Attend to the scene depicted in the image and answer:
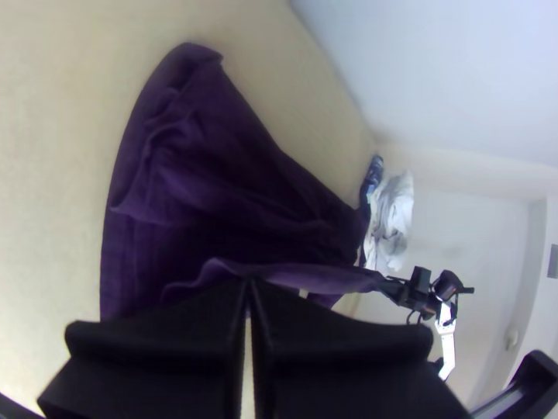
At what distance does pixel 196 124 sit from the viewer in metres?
0.180

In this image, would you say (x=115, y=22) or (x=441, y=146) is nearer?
(x=115, y=22)

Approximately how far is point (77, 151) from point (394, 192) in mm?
731

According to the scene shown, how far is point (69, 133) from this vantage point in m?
0.122

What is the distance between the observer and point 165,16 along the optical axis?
16.3cm

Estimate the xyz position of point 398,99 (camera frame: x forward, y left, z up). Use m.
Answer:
(0.812, -0.426, 0.378)

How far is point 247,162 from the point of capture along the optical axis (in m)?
0.238

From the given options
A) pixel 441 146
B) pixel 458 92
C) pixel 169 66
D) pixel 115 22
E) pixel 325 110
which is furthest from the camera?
pixel 441 146

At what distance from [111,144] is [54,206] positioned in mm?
57

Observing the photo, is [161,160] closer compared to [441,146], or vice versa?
[161,160]

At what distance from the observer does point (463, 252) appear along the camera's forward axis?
1.722 metres

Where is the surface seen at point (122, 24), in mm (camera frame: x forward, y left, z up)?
(134, 108, 137)

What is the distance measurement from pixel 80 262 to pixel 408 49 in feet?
2.489

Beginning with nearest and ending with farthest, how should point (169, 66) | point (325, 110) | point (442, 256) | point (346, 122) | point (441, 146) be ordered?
1. point (169, 66)
2. point (325, 110)
3. point (346, 122)
4. point (441, 146)
5. point (442, 256)

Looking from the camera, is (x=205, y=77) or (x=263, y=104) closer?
(x=205, y=77)

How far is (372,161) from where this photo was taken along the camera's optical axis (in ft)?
2.700

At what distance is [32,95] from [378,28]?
0.660 meters

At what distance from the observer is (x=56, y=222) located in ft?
0.400

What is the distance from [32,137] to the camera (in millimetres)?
101

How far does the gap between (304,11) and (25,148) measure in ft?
2.001

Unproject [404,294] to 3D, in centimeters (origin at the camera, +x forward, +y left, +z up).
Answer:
(54.5, -29.2, -19.0)

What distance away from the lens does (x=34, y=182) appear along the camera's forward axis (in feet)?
0.350
